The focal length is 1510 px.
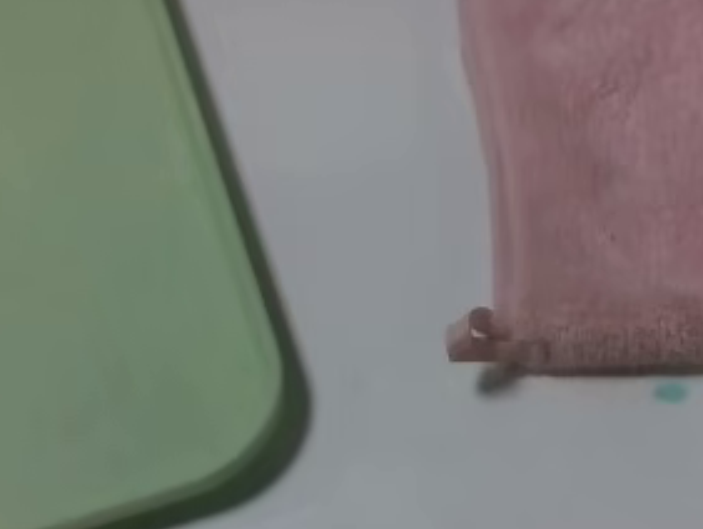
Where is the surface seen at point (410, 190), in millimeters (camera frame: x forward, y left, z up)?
(459, -18, 22)

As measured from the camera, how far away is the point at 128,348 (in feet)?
1.418

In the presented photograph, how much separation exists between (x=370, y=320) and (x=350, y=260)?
0.022 meters

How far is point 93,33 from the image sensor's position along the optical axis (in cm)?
50.7

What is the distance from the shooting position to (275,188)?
465 mm

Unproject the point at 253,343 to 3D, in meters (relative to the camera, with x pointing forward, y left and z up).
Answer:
(0.429, 0.028, -0.022)

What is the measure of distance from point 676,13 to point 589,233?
8.2 cm

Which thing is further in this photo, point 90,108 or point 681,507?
point 90,108

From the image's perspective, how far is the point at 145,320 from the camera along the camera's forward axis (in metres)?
0.437

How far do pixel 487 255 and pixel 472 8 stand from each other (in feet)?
0.301

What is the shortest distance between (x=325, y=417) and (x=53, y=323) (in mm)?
86

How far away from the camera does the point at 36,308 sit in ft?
1.456

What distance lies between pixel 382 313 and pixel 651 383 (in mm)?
79

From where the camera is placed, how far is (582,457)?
1.311ft

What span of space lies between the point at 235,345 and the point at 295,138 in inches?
3.12

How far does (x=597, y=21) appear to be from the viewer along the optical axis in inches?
18.37

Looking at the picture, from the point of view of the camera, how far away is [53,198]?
0.468m

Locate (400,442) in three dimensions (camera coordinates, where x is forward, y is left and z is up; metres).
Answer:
(0.408, -0.013, -0.048)

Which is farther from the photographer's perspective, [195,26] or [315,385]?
[195,26]

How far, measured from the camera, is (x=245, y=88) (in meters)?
0.490

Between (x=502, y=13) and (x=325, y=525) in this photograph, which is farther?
(x=502, y=13)
